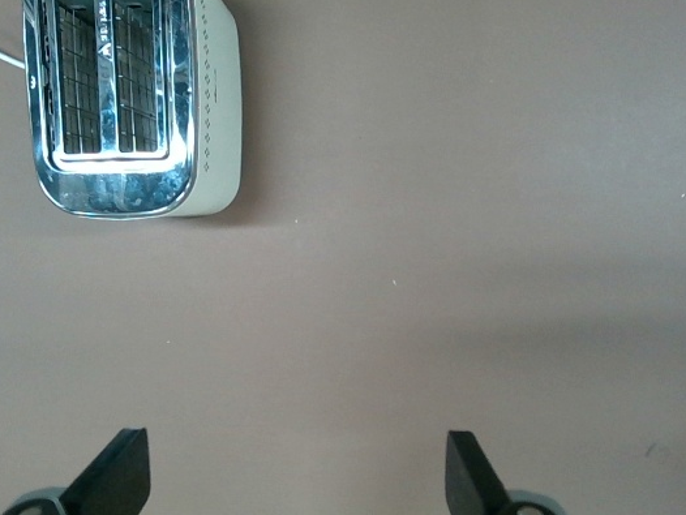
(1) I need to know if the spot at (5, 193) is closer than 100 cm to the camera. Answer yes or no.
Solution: Yes.
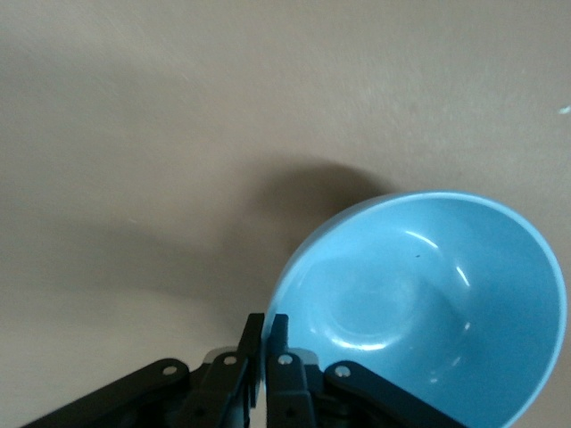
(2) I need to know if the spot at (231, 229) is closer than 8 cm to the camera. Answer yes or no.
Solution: No.
